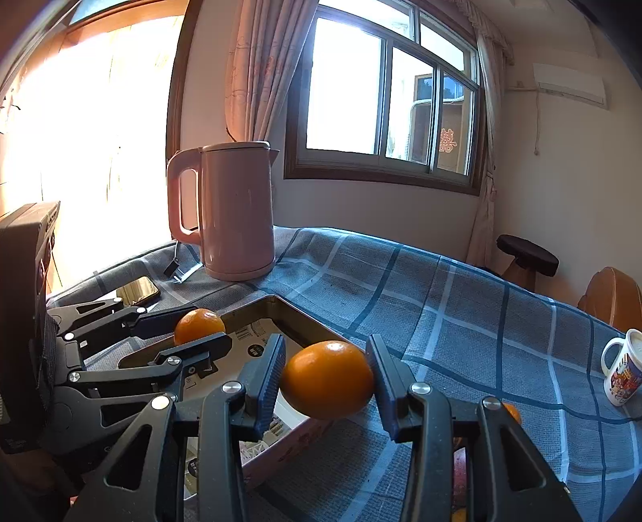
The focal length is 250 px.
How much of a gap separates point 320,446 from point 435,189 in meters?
1.826

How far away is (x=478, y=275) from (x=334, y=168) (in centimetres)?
103.4

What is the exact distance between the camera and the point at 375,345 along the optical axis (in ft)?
0.345

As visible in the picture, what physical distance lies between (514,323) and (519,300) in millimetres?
43

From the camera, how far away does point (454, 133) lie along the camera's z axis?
5.405 feet

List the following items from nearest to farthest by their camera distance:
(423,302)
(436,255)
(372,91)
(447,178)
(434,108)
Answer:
1. (423,302)
2. (436,255)
3. (372,91)
4. (434,108)
5. (447,178)

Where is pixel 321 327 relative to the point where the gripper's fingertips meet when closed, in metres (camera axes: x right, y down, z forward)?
(-0.004, 0.015, 0.116)

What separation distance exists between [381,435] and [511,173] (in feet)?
8.542

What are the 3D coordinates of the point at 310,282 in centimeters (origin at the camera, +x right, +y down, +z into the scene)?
(-2.2, 0.9, 40.2)

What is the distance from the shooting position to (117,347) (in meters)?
0.222

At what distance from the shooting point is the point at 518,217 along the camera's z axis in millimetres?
1776

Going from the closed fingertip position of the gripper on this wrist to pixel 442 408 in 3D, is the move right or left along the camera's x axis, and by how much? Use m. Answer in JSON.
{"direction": "right", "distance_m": 0.036}

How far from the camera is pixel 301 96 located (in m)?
0.940

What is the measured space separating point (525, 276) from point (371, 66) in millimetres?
1860

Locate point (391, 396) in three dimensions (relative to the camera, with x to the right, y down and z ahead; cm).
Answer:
(2.3, 4.0, 7.3)

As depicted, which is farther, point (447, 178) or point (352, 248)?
point (447, 178)

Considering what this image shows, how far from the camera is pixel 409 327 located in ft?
1.042

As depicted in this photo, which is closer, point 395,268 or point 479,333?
point 479,333

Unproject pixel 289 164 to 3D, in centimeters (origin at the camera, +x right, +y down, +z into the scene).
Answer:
(-16.3, -53.0, 107.1)

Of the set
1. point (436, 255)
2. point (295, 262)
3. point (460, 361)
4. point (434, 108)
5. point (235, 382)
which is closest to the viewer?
point (235, 382)

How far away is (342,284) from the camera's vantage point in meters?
0.398

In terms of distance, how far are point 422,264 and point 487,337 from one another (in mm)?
164

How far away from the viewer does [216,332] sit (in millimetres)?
155

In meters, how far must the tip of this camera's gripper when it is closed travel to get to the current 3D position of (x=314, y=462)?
0.115

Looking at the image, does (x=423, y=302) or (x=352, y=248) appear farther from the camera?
(x=352, y=248)

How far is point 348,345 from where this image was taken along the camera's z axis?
10.0 cm

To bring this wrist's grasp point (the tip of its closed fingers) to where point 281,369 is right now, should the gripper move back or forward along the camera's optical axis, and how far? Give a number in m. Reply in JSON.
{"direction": "back", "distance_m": 0.027}
